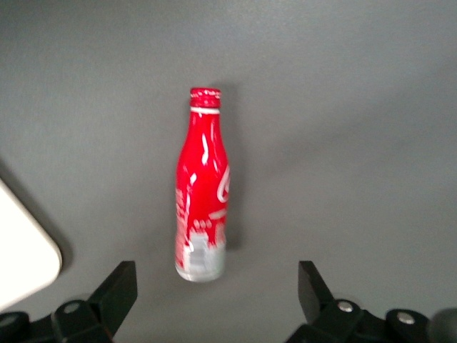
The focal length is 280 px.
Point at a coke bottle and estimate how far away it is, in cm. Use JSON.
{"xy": [203, 186], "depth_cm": 23.2}
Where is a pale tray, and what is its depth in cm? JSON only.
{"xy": [21, 254], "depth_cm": 29.3}
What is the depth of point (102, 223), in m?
0.30
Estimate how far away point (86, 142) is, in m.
0.27
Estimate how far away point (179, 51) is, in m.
0.26
